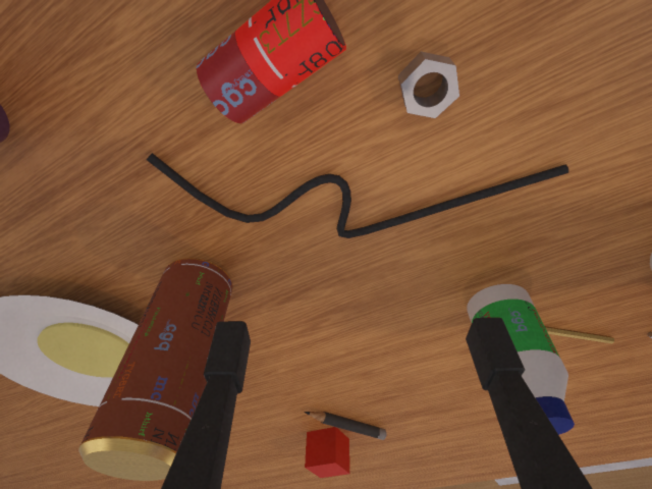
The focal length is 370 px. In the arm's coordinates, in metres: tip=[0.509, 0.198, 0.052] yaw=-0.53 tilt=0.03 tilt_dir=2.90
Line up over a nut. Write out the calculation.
Nut: at (438, 97)
Where the gripper would land: (349, 154)
Gap right in the picture ≈ 0.044 m
Gap up in the picture ≈ 0.036 m
Picture right, in the arm's axes = (cos(yaw), sin(yaw)) = (cos(-0.53), sin(-0.53)) = (0.863, -0.506)
Picture up, in the arm's axes = (-sin(yaw), cos(yaw)) = (0.506, 0.863)
Move = gap right × picture right + gap up × picture up = 0.044 × (0.863, -0.506) + 0.036 × (0.506, 0.863) = (0.056, 0.009) m
New position = tip + move = (0.509, 0.198) + (0.056, 0.009) = (0.565, 0.207) m
Distance to move = √(0.056² + 0.009²) = 0.057 m
Lined up to begin with (within 0.02 m)? 0.057 ≥ 0.02, so no
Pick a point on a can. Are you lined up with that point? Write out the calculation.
Can: at (159, 375)
Where the gripper would land: (349, 154)
Gap right in the picture ≈ -0.105 m
Gap up in the picture ≈ -0.084 m
Picture right, in the arm's axes = (cos(yaw), sin(yaw)) = (cos(-0.53), sin(-0.53)) = (0.863, -0.506)
Picture up, in the arm's axes = (-sin(yaw), cos(yaw)) = (0.506, 0.863)
Move = gap right × picture right + gap up × picture up = -0.105 × (0.863, -0.506) + (-0.084) × (0.506, 0.863) = (-0.133, -0.019) m
New position = tip + move = (0.509, 0.198) + (-0.133, -0.019) = (0.376, 0.179) m
Distance to move = √((-0.133)² + (-0.019)²) = 0.134 m
Lined up (within 0.02 m)? 0.134 ≥ 0.02, so no
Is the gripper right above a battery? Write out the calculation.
Battery: at (269, 56)
Where the gripper would land: (349, 154)
Gap right in the picture ≈ -0.036 m
Gap up in the picture ≈ 0.063 m
Picture right, in the arm's axes = (cos(yaw), sin(yaw)) = (cos(-0.53), sin(-0.53)) = (0.863, -0.506)
Picture up, in the arm's axes = (-sin(yaw), cos(yaw)) = (0.506, 0.863)
Move = gap right × picture right + gap up × picture up = -0.036 × (0.863, -0.506) + 0.063 × (0.506, 0.863) = (0.001, 0.073) m
New position = tip + move = (0.509, 0.198) + (0.001, 0.073) = (0.510, 0.271) m
Distance to move = √(0.001² + 0.073²) = 0.073 m
Lined up (within 0.02 m)? 0.073 ≥ 0.02, so no
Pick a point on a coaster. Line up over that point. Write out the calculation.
Coaster: at (83, 348)
Where the gripper would land: (349, 154)
Gap right in the picture ≈ -0.246 m
Gap up in the picture ≈ -0.197 m
Picture right, in the arm's axes = (cos(yaw), sin(yaw)) = (cos(-0.53), sin(-0.53)) = (0.863, -0.506)
Picture up, in the arm's axes = (-sin(yaw), cos(yaw)) = (0.506, 0.863)
Move = gap right × picture right + gap up × picture up = -0.246 × (0.863, -0.506) + (-0.197) × (0.506, 0.863) = (-0.312, -0.046) m
New position = tip + move = (0.509, 0.198) + (-0.312, -0.046) = (0.197, 0.152) m
Distance to move = √((-0.312)² + (-0.046)²) = 0.315 m
Lined up to begin with (within 0.02 m)? 0.315 ≥ 0.02, so no
